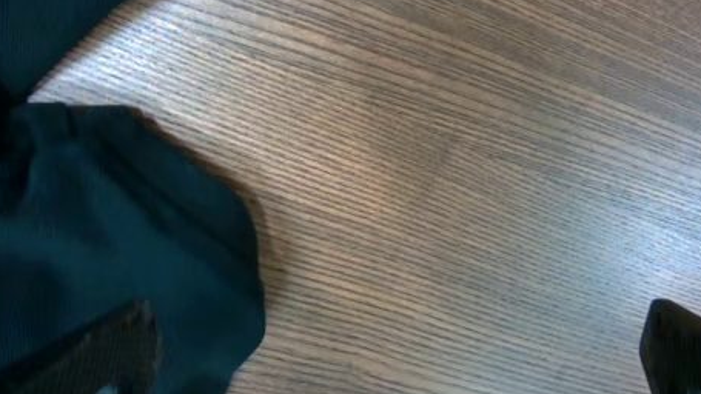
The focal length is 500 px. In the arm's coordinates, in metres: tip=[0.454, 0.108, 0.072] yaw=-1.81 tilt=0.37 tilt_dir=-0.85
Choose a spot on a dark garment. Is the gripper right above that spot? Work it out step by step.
Dark garment: at (73, 222)
Spot straight below the gripper: (352, 207)
Error right in the image ≈ -0.080 m
Error up in the image ≈ 0.005 m (as if seen from straight overhead; perspective puts the point's pixel below the landing spot)
Image right, in the arm's axes = (cos(yaw), sin(yaw)) = (cos(-1.81), sin(-1.81)) = (-0.237, -0.972)
Image up, in the arm's axes = (-sin(yaw), cos(yaw)) = (0.972, -0.237)
Move = error right · image right + error up · image up = -0.080 · (-0.237, -0.972) + 0.005 · (0.972, -0.237) = (0.024, 0.077) m
Target = tip + move = (0.454, 0.108) + (0.024, 0.077) = (0.478, 0.185) m
Length of the move = √(0.024² + 0.077²) = 0.081 m
Lined up (within 0.02 m)? 0.081 ≥ 0.02, so no
